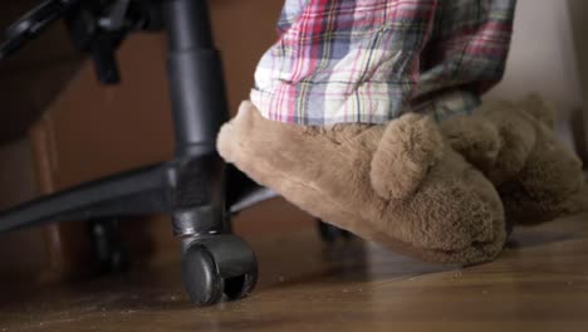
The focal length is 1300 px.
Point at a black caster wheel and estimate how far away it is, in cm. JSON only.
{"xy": [217, 269], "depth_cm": 106.7}
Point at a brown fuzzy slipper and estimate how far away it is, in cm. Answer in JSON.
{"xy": [376, 182], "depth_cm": 106.0}
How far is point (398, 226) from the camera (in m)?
1.069
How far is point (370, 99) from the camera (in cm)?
110.6
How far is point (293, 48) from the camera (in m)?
1.126
